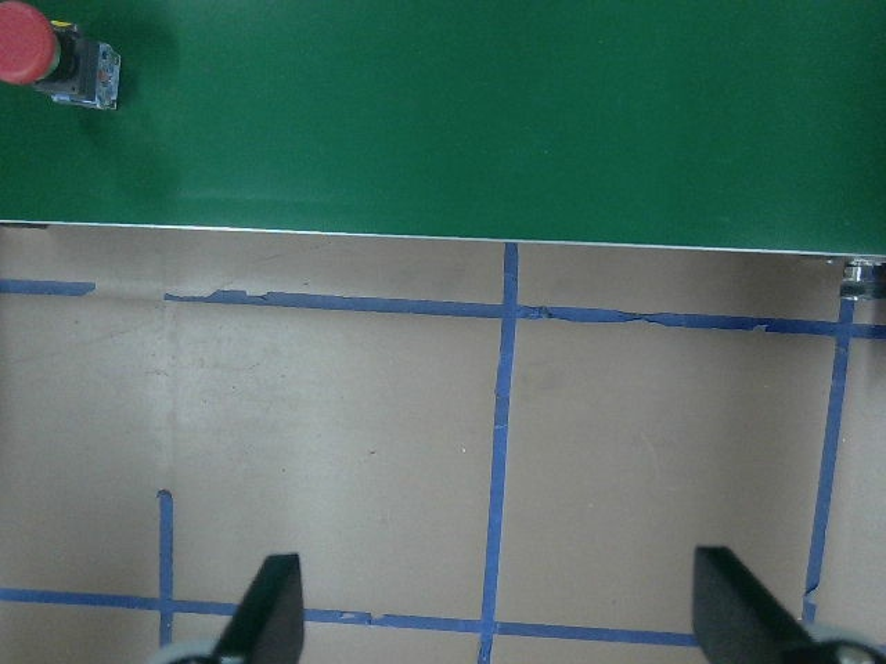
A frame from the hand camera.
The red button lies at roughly 30.9 cm from the camera.
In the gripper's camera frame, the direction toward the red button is up.
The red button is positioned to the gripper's left.
